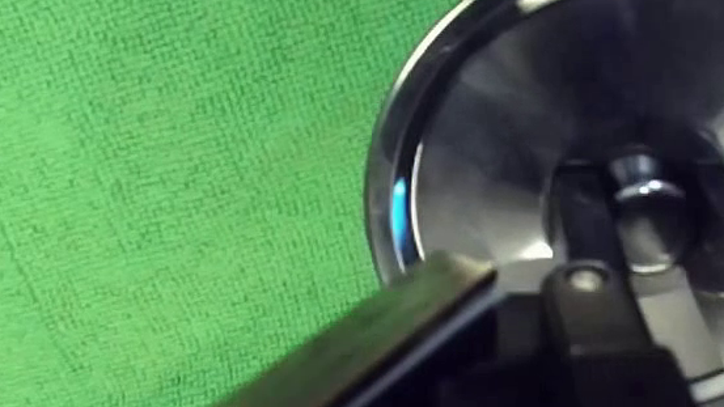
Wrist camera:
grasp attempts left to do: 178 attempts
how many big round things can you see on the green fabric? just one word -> one
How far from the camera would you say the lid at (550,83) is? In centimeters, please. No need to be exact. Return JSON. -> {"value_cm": 17}
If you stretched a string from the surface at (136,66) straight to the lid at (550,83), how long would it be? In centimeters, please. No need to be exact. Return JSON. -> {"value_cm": 12}
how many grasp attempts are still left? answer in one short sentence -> there are 178 grasp attempts left.
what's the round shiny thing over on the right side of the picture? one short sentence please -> it's a silvery metal lid with a knob in the middle.
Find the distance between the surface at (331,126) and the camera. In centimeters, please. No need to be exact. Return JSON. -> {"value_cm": 25}
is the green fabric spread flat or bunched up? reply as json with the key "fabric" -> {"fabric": "spread flat"}
